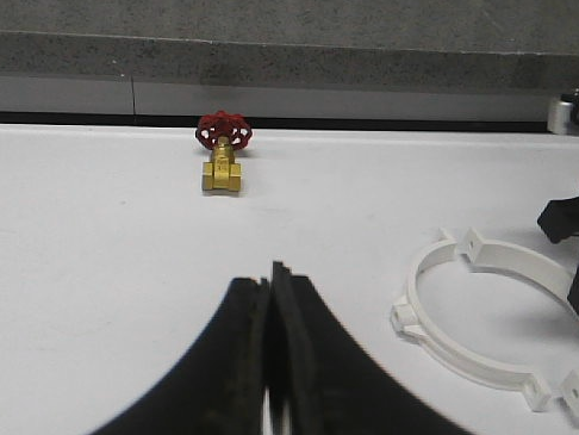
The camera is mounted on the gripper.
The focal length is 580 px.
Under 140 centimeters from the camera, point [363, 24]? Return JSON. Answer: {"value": true}
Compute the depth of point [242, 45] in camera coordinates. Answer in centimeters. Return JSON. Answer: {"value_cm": 52.6}
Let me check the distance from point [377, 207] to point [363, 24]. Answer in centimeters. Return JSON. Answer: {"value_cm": 19.1}
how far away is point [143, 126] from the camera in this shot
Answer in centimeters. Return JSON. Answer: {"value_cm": 57.6}
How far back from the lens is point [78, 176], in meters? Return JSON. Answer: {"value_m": 0.509}
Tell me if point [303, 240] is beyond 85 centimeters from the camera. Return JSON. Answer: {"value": false}
